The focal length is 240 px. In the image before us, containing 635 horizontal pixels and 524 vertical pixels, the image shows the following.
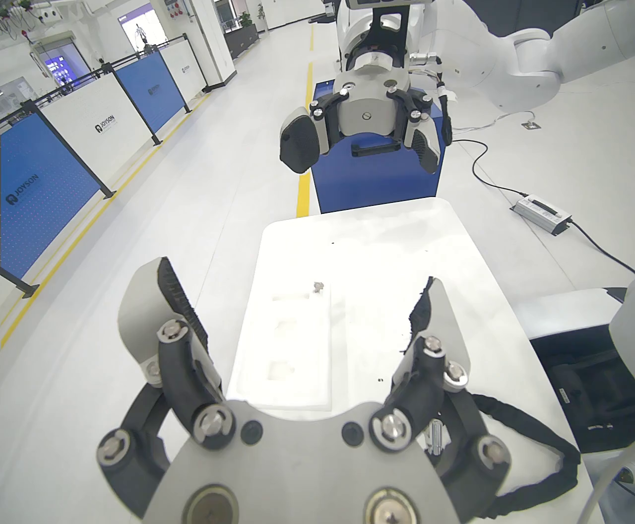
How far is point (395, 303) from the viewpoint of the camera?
0.54 meters

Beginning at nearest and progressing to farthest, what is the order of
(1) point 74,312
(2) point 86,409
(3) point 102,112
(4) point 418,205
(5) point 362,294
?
1. (5) point 362,294
2. (4) point 418,205
3. (2) point 86,409
4. (1) point 74,312
5. (3) point 102,112

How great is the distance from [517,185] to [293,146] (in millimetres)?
1962

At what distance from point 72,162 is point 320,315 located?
337.4 centimetres

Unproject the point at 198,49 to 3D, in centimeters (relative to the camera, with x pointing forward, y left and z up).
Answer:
(456.0, 216.3, 442.2)

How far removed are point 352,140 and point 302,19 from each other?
804.0 cm

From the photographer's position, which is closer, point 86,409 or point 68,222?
point 86,409

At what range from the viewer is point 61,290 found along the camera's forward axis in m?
1.86

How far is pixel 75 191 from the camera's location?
7.922 ft

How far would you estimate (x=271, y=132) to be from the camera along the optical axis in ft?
9.43

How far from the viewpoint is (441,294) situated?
11.0 cm

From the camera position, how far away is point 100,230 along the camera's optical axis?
2.36 meters

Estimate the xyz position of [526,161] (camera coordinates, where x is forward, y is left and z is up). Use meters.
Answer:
(1.627, -1.623, 0.768)

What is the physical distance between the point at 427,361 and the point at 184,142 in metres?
4.24

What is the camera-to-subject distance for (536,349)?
2.109 ft

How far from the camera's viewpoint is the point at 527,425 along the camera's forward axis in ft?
1.11

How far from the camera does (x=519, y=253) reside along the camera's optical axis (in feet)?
3.94

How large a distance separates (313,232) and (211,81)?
20.180 feet

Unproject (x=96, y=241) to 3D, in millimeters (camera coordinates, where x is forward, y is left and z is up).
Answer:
(2224, 2019, 241)

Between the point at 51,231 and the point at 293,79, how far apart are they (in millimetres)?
4210

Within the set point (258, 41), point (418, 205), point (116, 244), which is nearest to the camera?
point (418, 205)

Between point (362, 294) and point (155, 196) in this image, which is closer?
point (362, 294)

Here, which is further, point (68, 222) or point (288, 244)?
point (68, 222)
